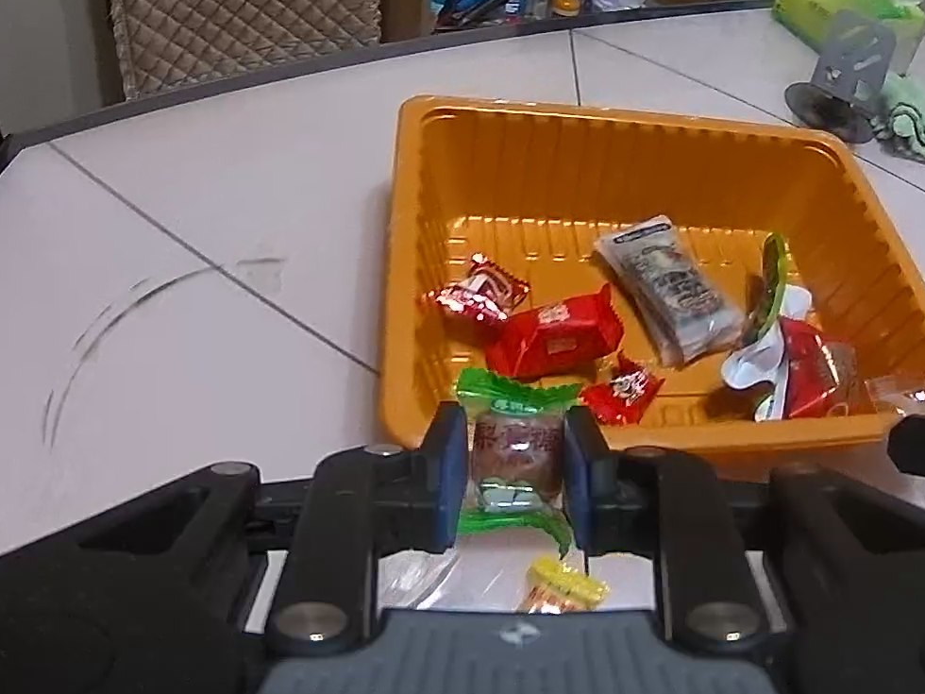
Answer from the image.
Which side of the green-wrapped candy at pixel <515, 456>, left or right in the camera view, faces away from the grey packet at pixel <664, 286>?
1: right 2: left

2: left

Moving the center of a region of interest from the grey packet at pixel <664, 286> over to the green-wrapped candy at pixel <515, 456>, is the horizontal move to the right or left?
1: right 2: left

2: left

